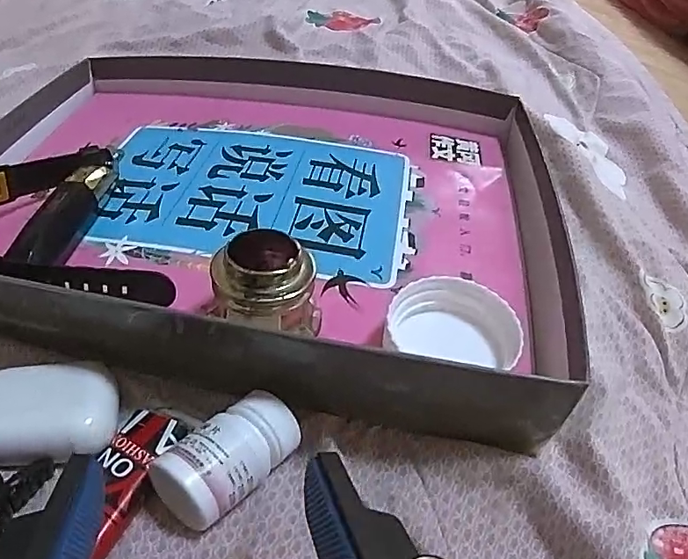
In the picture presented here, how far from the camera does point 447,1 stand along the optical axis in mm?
581

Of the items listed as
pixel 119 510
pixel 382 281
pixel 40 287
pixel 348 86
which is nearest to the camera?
pixel 119 510

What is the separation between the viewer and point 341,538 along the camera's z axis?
0.088 meters

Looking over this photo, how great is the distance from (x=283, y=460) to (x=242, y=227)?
114 mm

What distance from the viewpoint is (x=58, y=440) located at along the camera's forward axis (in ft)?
0.518

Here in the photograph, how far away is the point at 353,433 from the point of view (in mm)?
185

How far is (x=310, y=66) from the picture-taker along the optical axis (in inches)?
13.09

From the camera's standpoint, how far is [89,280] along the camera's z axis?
0.185 metres

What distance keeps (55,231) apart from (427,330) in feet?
0.520

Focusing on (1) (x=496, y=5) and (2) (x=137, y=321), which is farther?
(1) (x=496, y=5)

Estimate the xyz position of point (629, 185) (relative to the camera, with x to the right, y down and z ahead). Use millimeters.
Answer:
(210, -69, 348)

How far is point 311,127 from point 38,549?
29.3 cm

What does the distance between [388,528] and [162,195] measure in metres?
0.215

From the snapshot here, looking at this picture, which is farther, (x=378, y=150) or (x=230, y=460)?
(x=378, y=150)

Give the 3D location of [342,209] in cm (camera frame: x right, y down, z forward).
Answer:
(0.0, -3.4, 26.2)

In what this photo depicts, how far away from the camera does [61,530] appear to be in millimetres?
77

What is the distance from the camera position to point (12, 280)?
0.167 m

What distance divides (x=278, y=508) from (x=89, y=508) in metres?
0.080

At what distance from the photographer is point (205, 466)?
0.483 ft

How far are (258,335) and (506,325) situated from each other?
92 mm

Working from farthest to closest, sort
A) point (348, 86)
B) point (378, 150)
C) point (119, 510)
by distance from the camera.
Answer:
point (348, 86) > point (378, 150) > point (119, 510)

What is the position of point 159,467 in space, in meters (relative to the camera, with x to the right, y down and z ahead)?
(-0.053, 0.056, 0.145)

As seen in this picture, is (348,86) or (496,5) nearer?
(348,86)
